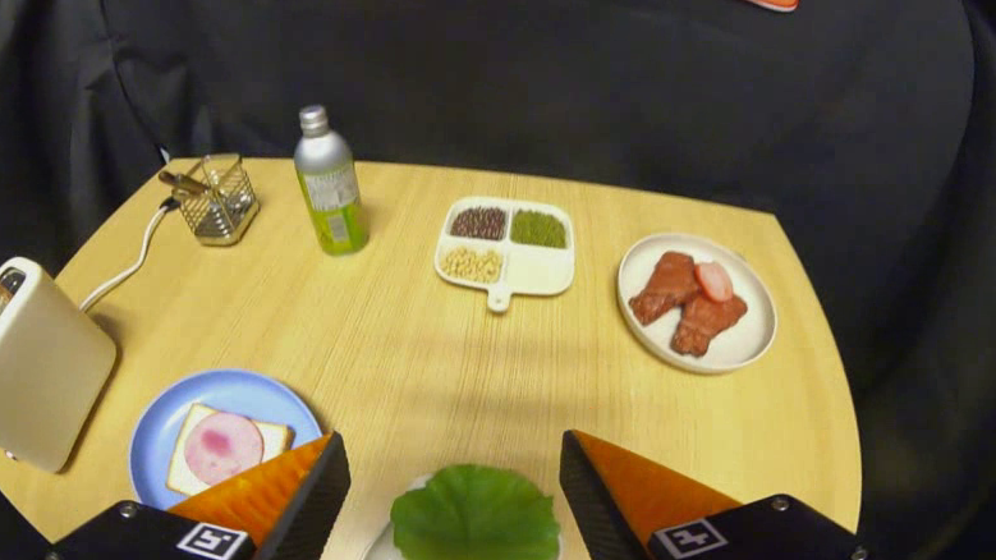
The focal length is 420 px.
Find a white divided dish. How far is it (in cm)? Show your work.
Location: (540, 266)
Edge pixels: (436, 249), (574, 262)
Size in pixels = sqrt((574 - 436)**2 + (262 - 249)**2) = 139 px
Real size ~ 16.4 cm
Depth = focal length * real size / size in pixels = 420 * 16.4 / 139 = 49.6 cm
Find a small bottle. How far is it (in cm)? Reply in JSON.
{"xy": [324, 161], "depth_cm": 40.0}
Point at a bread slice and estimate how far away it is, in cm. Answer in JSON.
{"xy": [278, 436], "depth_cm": 30.8}
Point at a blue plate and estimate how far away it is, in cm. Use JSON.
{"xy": [238, 391], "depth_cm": 34.5}
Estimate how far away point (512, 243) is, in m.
0.498
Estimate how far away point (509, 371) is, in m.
0.383
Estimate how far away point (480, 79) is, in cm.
54.7
